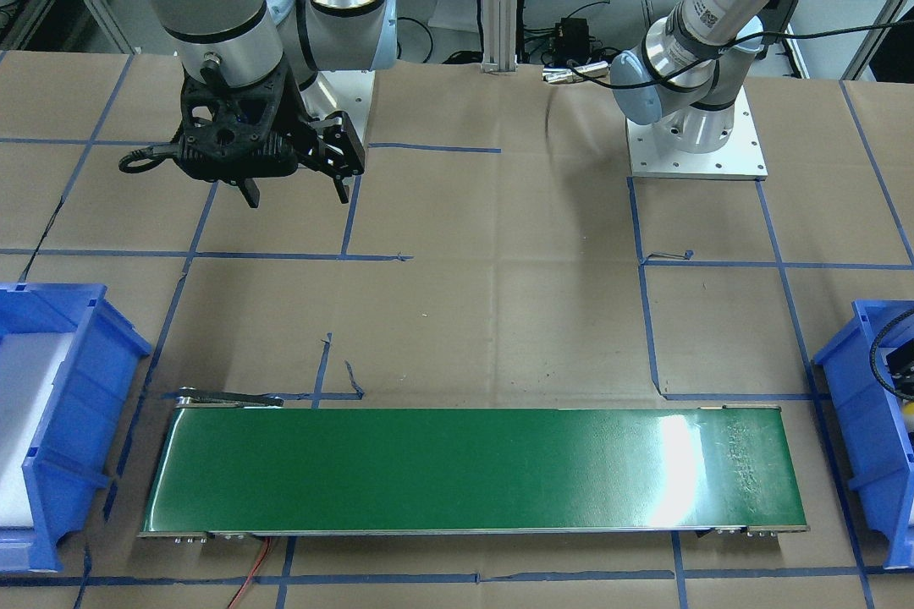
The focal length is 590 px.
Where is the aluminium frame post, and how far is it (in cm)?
(500, 17), 109.0 cm
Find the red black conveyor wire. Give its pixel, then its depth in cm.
(266, 542), 73.3 cm
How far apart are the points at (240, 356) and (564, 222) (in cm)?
55.3
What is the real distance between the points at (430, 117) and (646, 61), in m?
0.455
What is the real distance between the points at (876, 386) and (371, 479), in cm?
65.0
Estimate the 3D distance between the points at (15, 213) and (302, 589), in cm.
80.9
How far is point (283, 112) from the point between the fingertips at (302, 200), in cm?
14.5
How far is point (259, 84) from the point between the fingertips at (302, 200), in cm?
17.6
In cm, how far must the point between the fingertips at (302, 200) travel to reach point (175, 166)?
17.7
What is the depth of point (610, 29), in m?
2.332
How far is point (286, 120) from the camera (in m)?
0.500
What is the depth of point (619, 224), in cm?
102.7
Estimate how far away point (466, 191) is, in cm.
103.5
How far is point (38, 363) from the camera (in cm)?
81.1
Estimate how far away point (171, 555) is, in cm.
72.6
